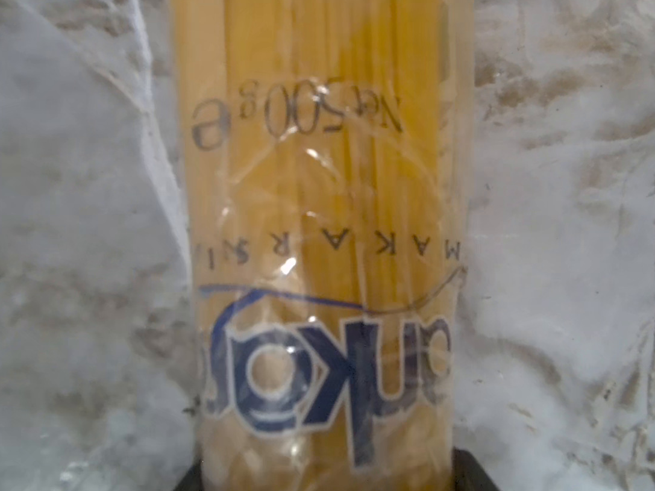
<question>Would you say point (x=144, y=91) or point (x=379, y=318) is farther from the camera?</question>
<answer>point (x=144, y=91)</answer>
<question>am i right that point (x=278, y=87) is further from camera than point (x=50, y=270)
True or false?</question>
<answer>false</answer>
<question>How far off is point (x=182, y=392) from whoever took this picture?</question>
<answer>approximately 100mm</answer>
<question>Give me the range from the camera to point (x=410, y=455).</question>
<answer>approximately 71mm</answer>
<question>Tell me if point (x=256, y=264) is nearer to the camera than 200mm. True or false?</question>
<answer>true</answer>
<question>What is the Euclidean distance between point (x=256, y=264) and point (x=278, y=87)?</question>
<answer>approximately 28mm</answer>
